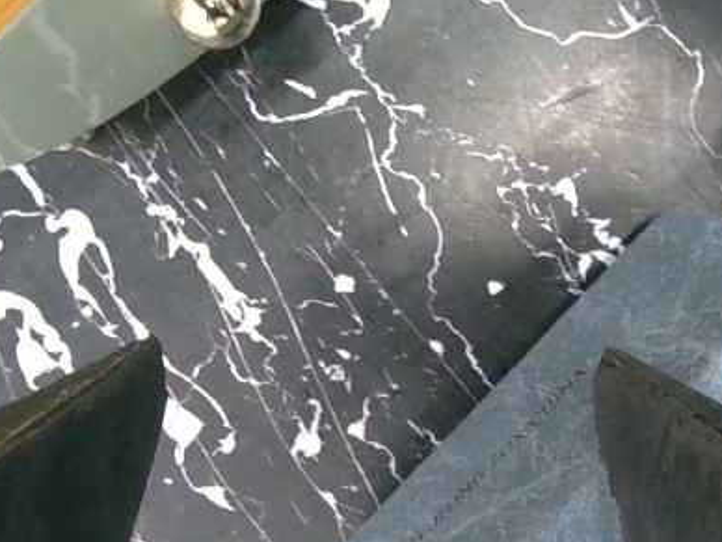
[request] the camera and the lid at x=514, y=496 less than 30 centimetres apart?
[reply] Yes
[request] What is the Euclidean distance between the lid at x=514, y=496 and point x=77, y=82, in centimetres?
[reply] 15.0 centimetres
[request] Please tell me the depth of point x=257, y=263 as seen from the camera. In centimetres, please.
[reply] 24.8 centimetres
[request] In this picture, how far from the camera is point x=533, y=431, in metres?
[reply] 0.184 metres
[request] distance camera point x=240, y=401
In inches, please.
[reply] 10.0 inches
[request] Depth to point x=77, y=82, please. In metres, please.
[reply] 0.189 metres
